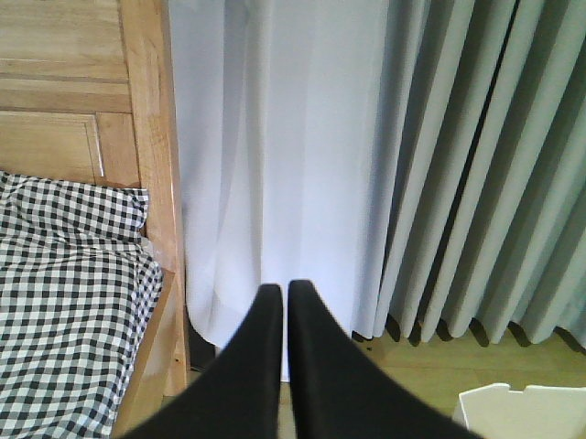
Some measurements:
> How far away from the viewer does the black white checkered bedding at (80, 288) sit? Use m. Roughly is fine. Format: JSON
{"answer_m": 0.70}
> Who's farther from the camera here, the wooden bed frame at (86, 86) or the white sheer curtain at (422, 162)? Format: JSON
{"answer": "white sheer curtain"}
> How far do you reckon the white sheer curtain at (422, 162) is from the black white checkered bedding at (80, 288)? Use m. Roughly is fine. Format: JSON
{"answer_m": 0.77}
